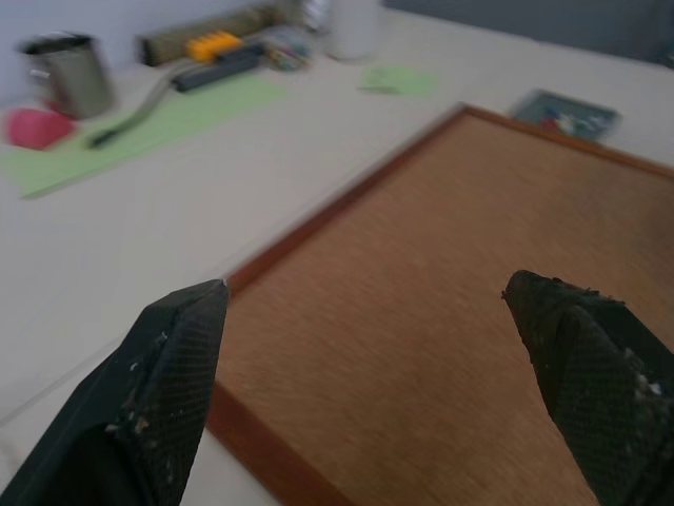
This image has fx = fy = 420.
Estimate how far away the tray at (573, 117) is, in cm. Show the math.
Physical span ≈ 10.1 cm
Edge pixels: (521, 103), (610, 128)
Span in pixels = √((610 − 521)² + (128 − 103)²) = 92 px
Distance from the camera = focal length × physical span ÷ span in pixels = 420 × 10.1 ÷ 92 = 46.1 cm
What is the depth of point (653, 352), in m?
0.063
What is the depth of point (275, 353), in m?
0.232
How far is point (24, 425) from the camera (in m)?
0.208
